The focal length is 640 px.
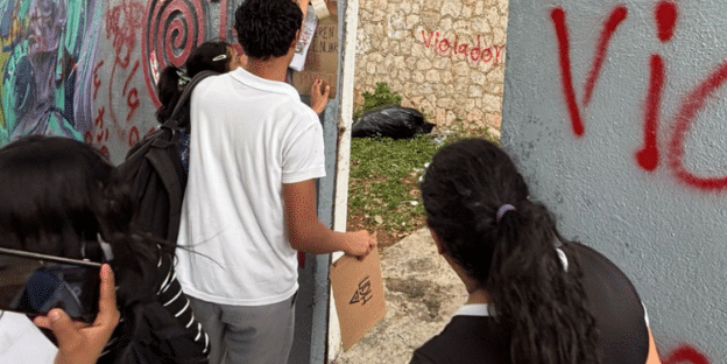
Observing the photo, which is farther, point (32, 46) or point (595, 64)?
point (32, 46)

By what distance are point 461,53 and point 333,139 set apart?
571cm

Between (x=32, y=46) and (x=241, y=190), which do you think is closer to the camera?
(x=241, y=190)

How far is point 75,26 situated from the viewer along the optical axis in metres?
5.50

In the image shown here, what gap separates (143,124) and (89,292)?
325cm

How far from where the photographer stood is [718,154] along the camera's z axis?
5.16 ft

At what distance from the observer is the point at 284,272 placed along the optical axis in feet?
7.46

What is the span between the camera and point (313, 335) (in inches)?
118

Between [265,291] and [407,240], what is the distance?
2.90m

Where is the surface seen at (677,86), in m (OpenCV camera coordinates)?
(0.85, -0.25, 1.63)

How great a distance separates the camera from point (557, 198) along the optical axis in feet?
6.50

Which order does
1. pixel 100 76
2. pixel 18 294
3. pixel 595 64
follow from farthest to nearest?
pixel 100 76 → pixel 595 64 → pixel 18 294

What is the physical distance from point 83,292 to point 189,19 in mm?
2761

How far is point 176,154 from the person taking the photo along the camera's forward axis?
2284mm

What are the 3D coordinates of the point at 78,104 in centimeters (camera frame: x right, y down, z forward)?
(-226, -63, 536)

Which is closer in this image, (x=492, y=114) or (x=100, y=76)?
(x=100, y=76)

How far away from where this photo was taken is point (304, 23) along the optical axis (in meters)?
2.78

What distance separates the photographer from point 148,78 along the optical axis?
13.5 ft

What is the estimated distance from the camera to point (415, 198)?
5992 mm

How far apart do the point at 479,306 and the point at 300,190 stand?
103 centimetres

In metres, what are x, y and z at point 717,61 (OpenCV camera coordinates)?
(0.91, -0.31, 1.54)

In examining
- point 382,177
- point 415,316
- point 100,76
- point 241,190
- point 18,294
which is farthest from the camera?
point 382,177

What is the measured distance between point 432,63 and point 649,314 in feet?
23.2
